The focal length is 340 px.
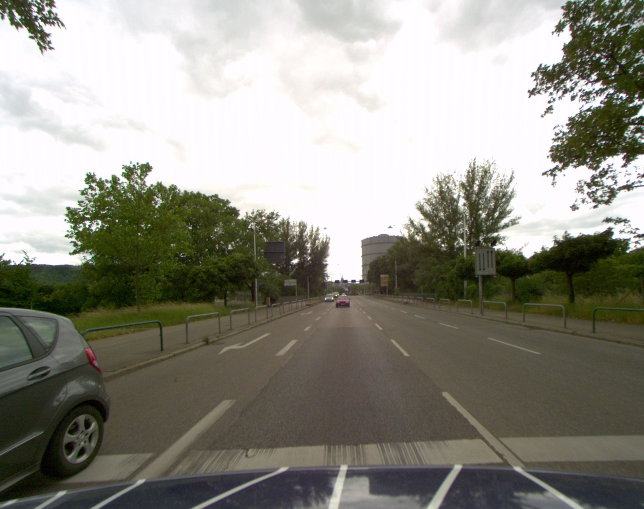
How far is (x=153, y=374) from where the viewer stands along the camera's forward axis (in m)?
7.89

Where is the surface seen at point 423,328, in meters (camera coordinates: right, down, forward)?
(5.01, 3.64, 15.89)

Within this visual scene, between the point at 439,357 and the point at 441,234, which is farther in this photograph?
the point at 441,234

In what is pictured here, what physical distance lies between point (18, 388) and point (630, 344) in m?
13.4

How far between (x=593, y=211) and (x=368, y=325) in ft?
41.5

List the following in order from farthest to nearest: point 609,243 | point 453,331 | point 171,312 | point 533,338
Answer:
point 171,312 > point 609,243 > point 453,331 > point 533,338

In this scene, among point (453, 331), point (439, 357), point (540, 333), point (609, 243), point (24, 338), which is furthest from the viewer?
point (609, 243)

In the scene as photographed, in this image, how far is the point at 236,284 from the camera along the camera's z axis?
31.2m

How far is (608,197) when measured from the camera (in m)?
15.9

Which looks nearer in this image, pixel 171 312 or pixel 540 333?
pixel 540 333

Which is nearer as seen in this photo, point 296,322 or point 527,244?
point 296,322

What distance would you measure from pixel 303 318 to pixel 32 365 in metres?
21.0

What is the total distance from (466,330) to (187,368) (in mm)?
11901

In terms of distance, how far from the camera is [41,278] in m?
52.1

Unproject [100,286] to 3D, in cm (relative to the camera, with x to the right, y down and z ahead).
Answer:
(-1819, 281, 2928)

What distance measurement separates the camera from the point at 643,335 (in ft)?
35.3

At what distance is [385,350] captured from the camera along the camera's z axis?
10.00m

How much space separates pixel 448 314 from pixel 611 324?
1212 centimetres

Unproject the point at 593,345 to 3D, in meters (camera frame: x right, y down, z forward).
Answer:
(8.64, 2.85, 9.82)

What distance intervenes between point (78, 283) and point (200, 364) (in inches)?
1083

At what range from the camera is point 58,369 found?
3.17 metres

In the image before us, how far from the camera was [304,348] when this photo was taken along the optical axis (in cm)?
1033

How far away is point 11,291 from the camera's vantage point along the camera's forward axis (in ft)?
177
